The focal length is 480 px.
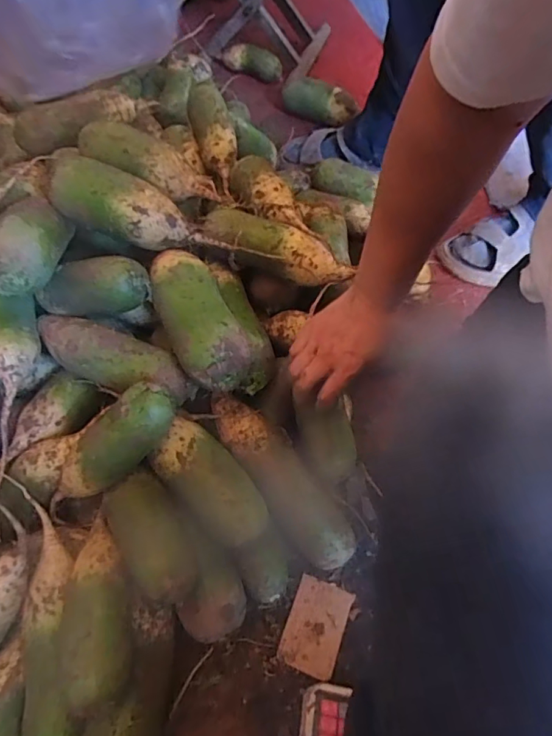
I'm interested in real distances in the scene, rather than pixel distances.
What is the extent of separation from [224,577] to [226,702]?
0.134 m

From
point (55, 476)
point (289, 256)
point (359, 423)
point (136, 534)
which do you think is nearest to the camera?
point (136, 534)

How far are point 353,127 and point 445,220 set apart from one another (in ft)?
1.799

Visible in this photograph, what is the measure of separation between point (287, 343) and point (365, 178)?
389 millimetres

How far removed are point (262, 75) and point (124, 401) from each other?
3.060ft

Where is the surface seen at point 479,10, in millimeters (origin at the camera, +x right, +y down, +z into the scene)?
(84, -147, 200)

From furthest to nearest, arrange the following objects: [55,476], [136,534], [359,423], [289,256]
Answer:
[359,423]
[289,256]
[55,476]
[136,534]

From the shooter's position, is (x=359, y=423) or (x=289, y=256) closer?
(x=289, y=256)

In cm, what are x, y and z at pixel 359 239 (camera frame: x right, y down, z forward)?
(14.1, -21.7, 82.0)

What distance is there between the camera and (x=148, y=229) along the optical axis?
0.549 meters

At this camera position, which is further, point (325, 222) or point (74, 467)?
point (325, 222)

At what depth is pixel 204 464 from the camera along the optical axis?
1.627 feet

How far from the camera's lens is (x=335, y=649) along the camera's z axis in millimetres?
528

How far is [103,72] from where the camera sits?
2.280ft

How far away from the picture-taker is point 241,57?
1.072 meters

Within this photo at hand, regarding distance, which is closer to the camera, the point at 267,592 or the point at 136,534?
the point at 136,534

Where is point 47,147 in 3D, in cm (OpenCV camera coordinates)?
(-30.4, -29.4, 64.6)

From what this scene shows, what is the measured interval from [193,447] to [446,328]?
463 mm

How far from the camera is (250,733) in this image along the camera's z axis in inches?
19.55

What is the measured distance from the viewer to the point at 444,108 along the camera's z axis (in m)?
0.322

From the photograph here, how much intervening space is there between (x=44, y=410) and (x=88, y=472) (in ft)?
0.411

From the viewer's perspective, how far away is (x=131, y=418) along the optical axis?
0.451 metres

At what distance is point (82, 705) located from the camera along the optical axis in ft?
1.293
